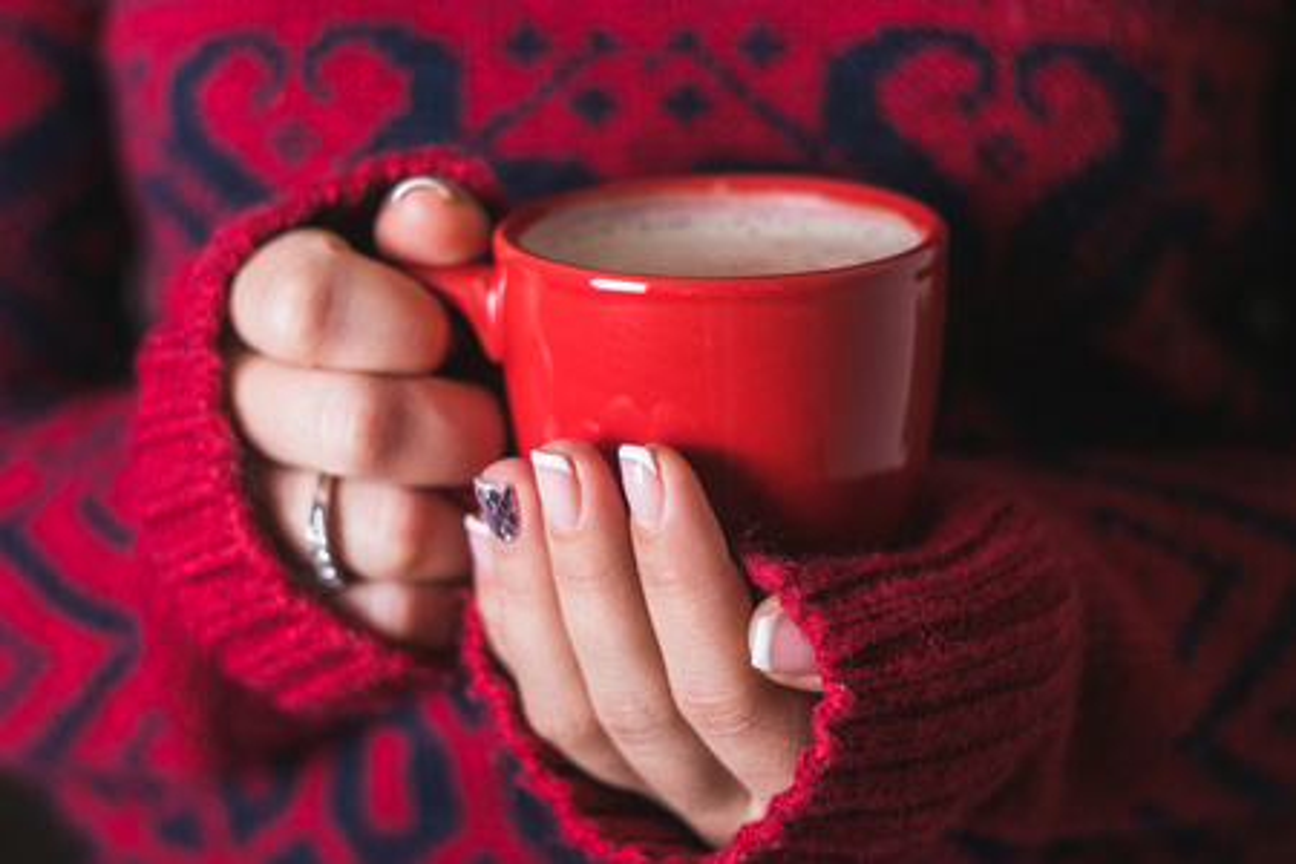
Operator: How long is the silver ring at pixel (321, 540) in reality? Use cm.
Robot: 2.2 cm
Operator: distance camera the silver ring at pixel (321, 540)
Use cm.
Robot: 32.5 cm
